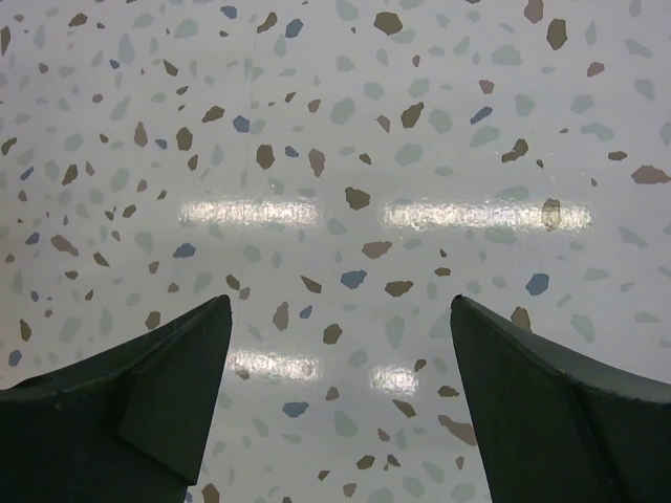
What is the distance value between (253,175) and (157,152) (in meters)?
0.086

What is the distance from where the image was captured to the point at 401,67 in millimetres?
289

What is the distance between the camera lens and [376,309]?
286 mm

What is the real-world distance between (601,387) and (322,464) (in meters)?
0.257

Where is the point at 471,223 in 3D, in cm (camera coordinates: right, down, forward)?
(8.5, -2.3, 27.4)

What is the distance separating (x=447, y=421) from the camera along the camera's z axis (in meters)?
0.273

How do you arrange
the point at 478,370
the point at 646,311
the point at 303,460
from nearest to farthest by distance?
the point at 478,370
the point at 646,311
the point at 303,460

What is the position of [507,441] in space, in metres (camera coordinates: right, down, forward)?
(0.040, 0.045, 0.100)

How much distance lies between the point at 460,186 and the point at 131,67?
0.283 metres

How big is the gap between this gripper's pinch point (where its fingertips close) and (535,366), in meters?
0.076

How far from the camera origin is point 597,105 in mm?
260

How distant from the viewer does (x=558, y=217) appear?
0.862ft

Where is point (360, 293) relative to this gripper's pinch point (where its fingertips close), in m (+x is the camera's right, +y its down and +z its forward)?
(0.013, 0.007, 0.139)

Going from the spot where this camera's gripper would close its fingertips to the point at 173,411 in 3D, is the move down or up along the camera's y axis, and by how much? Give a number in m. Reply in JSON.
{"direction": "down", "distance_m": 0.020}

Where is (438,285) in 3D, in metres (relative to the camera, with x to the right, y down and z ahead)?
(0.064, 0.019, 0.277)

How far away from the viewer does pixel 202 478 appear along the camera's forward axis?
309 mm

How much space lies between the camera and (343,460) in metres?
0.286

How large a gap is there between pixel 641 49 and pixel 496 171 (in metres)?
0.114

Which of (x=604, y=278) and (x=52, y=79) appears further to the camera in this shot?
(x=52, y=79)

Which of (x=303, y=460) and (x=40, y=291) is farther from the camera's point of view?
(x=40, y=291)

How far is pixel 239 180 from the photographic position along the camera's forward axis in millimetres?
312

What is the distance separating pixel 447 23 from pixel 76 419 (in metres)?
0.310

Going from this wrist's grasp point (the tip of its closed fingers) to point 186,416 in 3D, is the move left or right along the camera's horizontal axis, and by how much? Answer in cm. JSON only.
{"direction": "left", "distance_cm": 4.0}

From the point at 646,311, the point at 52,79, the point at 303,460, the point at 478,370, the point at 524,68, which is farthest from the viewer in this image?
the point at 52,79

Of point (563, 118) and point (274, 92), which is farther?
point (274, 92)

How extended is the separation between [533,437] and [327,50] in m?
0.291

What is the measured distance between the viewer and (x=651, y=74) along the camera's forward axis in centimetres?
25.4
